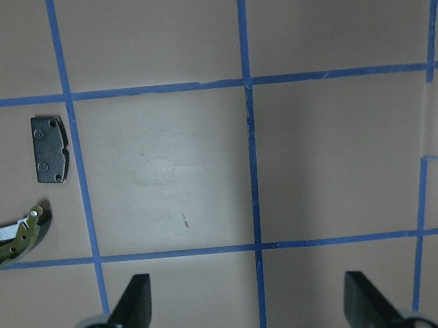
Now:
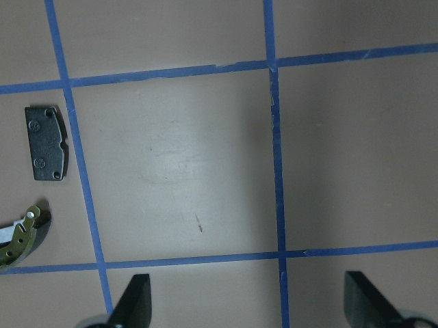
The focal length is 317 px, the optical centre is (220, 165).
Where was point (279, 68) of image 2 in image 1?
[253, 86]
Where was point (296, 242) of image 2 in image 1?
[270, 235]
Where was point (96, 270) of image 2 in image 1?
[92, 264]
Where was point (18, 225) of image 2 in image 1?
[22, 223]
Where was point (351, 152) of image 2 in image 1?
[315, 156]
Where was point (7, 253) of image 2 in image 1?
[11, 249]
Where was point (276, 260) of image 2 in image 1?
[253, 251]
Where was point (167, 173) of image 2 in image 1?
[157, 175]
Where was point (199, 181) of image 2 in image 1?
[185, 182]
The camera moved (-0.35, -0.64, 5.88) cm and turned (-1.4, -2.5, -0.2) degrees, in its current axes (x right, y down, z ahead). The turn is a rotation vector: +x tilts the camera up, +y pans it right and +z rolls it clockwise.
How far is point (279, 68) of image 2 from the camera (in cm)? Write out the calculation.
In image 1: (253, 86)
Lens distortion: small
Corrected for the turn = (253, 86) rotated by (1.4, 2.5, 0.2) degrees = (268, 77)
Shift in x = 268 - 279 = -11 px
Pixels from centre = 268 - 220 = 48 px
Depth = (focal length * move right - pixels from centre * move ahead) / shift = (317 * (-0.35) - 48 * 5.88) / (-11) = (-110.95 - 282.24) / (-11) = -393.19 / (-11) = 35.7 cm
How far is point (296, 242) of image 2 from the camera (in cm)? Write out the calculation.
In image 1: (270, 235)
Lens distortion: small
Corrected for the turn = (270, 235) rotated by (1.4, 2.5, 0.2) degrees = (284, 228)
Shift in y = 228 - 242 = -14 px
Pixels from centre = 228 - 165 = 63 px
Depth = (focal length * move down - pixels from centre * move ahead) / shift = (317 * (-0.64) - 63 * 5.88) / (-14) = (-202.88 - 370.44) / (-14) = -573.32 / (-14) = 41.0 cm
